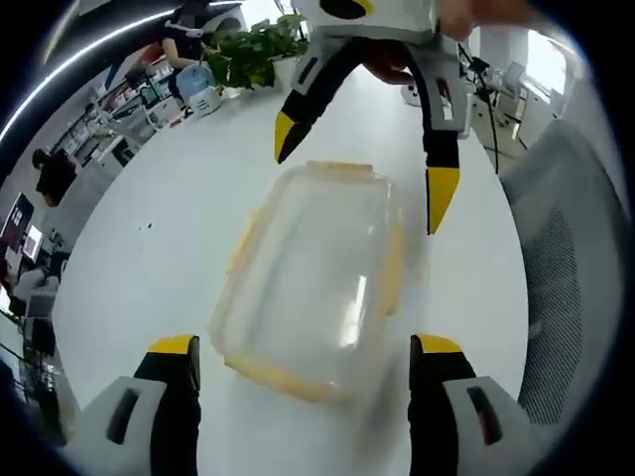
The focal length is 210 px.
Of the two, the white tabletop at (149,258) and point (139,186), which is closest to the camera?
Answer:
the white tabletop at (149,258)
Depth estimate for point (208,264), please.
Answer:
238 millimeters
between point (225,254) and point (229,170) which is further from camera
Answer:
point (229,170)
